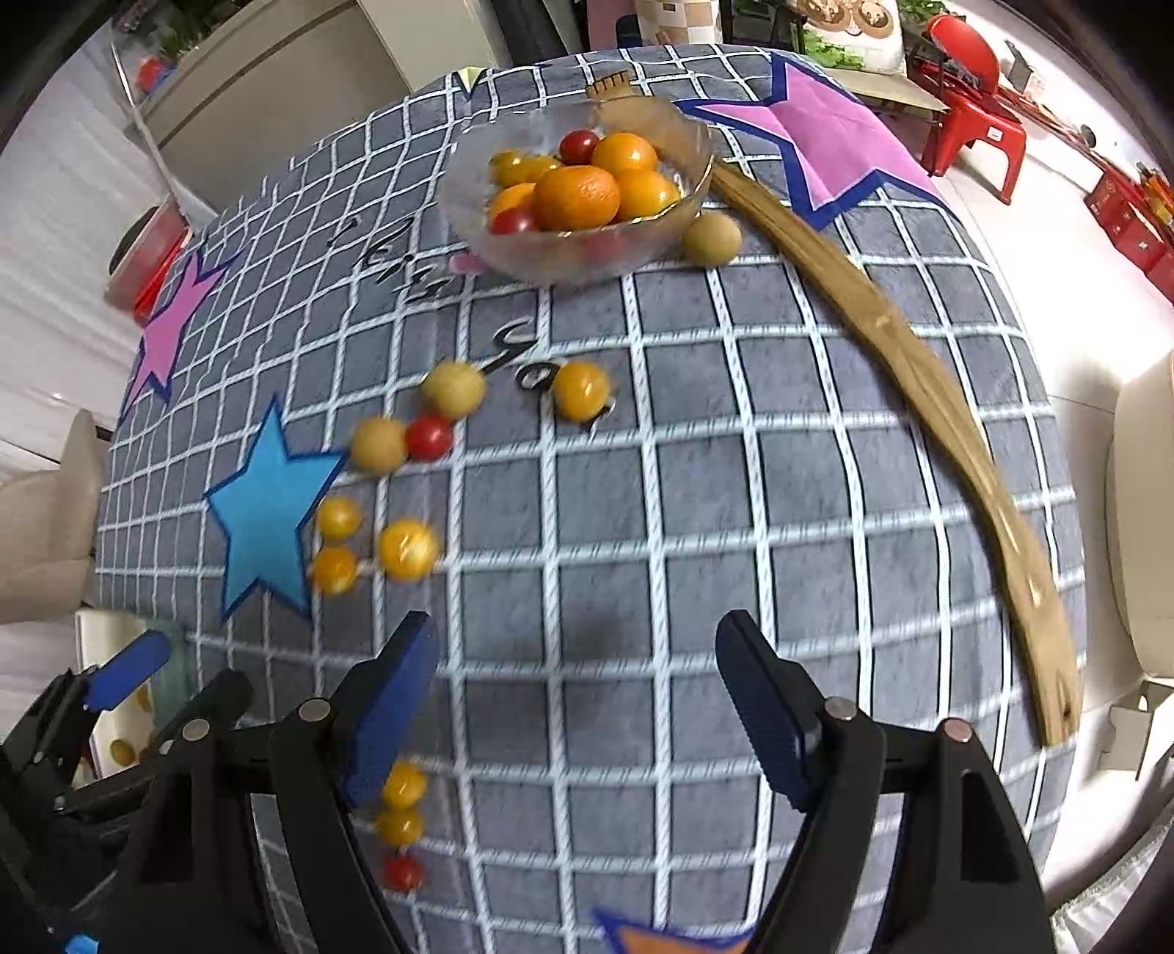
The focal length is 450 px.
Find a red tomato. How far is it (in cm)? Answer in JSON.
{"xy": [430, 437], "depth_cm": 17.3}
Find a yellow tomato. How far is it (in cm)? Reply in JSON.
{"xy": [580, 390], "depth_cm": 16.3}
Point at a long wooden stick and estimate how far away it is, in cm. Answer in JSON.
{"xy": [918, 382], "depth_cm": 14.3}
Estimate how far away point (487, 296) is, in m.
0.201
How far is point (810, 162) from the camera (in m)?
0.183
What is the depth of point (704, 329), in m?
0.175
